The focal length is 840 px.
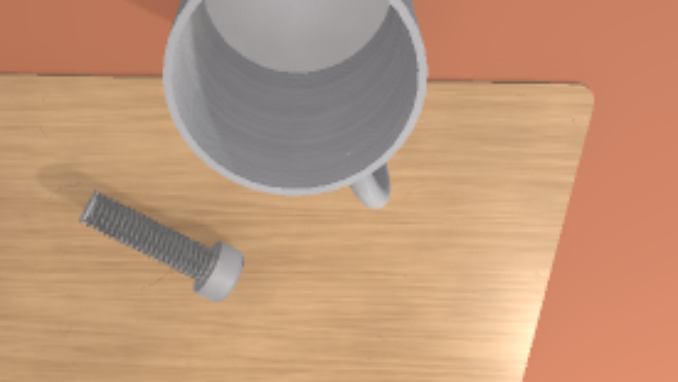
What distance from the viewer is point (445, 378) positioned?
516mm

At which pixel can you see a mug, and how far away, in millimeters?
(297, 40), 389 millimeters

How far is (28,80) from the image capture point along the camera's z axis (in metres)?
0.398

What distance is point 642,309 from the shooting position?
493 mm

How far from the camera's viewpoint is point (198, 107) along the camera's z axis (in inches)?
12.57

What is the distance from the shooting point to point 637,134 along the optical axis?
1.408 ft

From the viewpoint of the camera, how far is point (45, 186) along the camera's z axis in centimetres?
43.1

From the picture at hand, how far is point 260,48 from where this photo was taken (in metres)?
0.390

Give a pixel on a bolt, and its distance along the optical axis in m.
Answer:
[168, 245], 0.429 m

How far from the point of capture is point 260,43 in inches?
15.29
